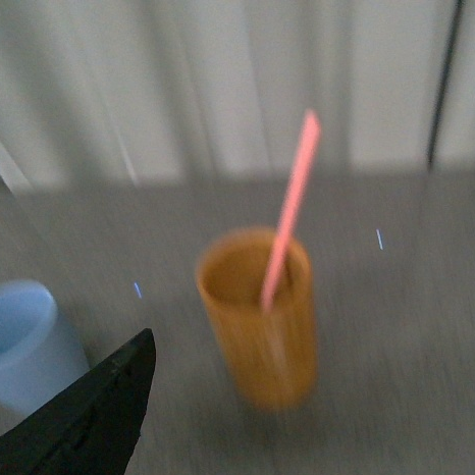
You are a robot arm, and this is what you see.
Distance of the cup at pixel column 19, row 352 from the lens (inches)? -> 10.6
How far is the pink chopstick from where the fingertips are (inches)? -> 6.0
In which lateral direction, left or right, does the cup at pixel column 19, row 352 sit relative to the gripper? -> left
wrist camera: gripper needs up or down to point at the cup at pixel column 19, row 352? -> down
